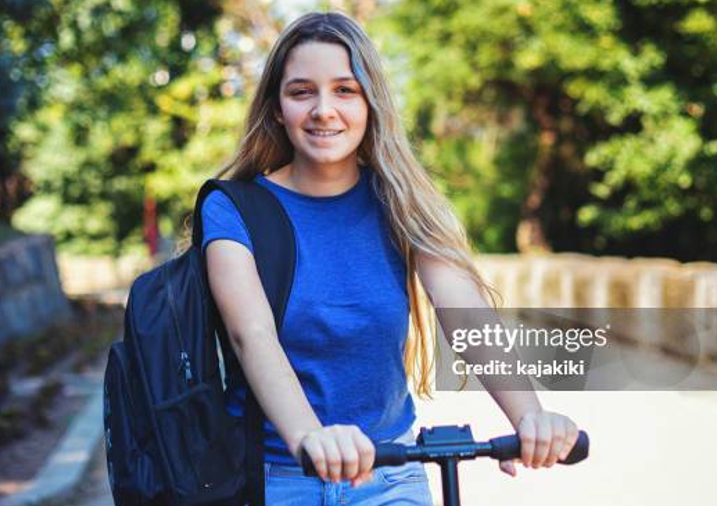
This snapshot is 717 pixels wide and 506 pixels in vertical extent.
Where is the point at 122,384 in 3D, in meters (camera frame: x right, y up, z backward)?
(-0.46, -0.26, -2.08)

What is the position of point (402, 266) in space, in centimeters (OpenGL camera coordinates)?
(9, -3, -228)

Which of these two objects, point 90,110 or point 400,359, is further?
point 90,110

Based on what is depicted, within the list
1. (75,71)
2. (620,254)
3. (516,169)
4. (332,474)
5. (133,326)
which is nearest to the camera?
(332,474)

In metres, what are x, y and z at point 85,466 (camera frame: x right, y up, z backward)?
(-1.69, -1.32, -6.61)

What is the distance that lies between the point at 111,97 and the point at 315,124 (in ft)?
56.2

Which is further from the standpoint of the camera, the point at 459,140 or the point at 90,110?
the point at 459,140

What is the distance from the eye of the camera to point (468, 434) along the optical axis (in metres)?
1.87

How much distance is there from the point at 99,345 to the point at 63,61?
18.6 ft

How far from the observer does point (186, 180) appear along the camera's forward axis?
29341 millimetres

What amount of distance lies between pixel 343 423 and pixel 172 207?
33326 millimetres

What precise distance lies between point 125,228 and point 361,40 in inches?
1448

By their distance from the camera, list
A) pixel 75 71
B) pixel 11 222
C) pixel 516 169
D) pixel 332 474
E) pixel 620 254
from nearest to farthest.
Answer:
1. pixel 332 474
2. pixel 75 71
3. pixel 620 254
4. pixel 516 169
5. pixel 11 222

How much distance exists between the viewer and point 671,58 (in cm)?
1689

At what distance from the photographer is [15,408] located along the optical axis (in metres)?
8.13

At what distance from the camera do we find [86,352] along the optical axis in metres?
12.6

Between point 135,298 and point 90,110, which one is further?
point 90,110

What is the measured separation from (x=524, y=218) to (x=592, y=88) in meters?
9.48

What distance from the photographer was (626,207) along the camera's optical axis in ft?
62.2

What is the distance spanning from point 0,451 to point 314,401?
5485 millimetres

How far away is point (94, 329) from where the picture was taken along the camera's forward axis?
51.9 ft

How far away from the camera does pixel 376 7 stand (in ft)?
89.1

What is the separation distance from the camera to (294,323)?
6.88 ft
